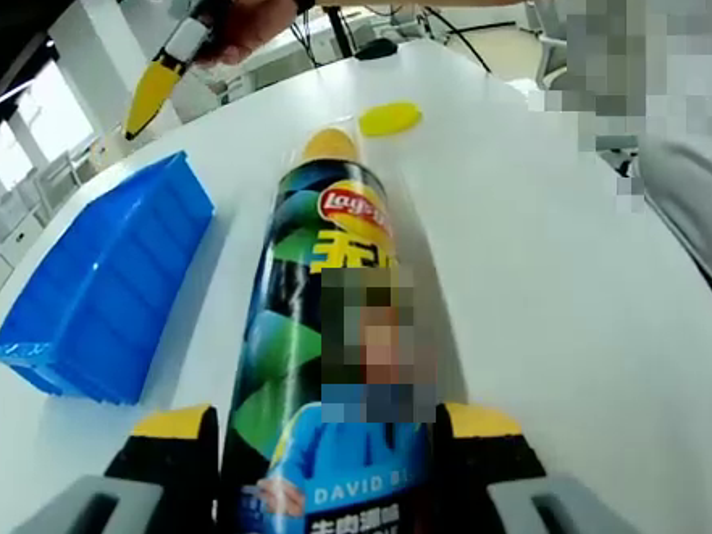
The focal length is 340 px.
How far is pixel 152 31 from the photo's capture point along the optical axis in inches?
129.92

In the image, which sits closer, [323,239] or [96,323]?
[323,239]

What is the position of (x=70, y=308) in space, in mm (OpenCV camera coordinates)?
(-161, 27, 142)

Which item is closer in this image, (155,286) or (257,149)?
(155,286)

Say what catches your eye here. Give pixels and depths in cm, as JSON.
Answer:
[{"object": "white table", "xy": [557, 291], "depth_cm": 15.2}, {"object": "yellow lid", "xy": [389, 121], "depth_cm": 34.0}, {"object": "chip container", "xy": [328, 387], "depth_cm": 8.5}, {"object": "blue box", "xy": [105, 283], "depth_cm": 17.3}]

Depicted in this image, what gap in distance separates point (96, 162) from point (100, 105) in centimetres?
175.1

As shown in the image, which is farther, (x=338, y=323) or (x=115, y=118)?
(x=115, y=118)

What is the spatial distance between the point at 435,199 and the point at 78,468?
32.5 centimetres

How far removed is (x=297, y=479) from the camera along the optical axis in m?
0.07

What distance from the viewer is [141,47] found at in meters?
3.36

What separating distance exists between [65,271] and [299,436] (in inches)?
13.46

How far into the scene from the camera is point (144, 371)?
0.632ft

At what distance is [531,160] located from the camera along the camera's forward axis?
0.23 m

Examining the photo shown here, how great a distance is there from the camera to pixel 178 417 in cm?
8.6

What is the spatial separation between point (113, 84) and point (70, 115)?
145.0 cm

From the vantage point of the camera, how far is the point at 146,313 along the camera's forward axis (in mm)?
208

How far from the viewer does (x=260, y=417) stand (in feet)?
0.26

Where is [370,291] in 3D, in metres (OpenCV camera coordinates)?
(0.005, 0.008, 0.117)
